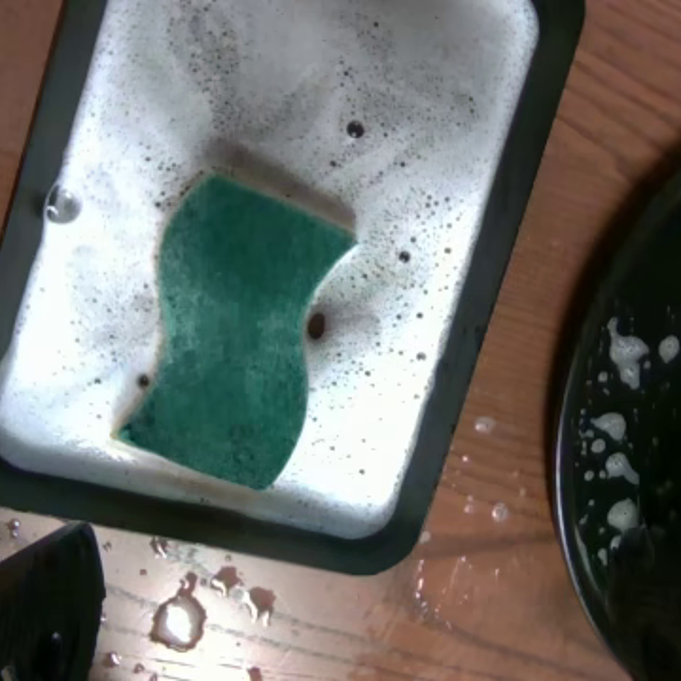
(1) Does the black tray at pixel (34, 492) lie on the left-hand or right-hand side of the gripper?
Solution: left
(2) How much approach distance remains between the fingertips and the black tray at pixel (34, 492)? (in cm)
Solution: approximately 11.8 centimetres
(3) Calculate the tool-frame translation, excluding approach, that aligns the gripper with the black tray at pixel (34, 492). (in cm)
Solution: left 12.5 centimetres, down 8.6 centimetres
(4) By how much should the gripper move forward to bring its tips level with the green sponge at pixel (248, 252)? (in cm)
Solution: approximately 16.5 centimetres
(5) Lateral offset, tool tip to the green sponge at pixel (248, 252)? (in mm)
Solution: left 42 millimetres
